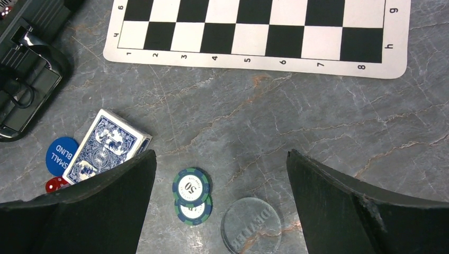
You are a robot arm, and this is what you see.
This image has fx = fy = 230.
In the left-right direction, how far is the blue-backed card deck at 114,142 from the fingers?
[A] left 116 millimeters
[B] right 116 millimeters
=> A
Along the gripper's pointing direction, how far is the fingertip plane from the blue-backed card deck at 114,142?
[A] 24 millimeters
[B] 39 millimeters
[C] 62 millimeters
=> C
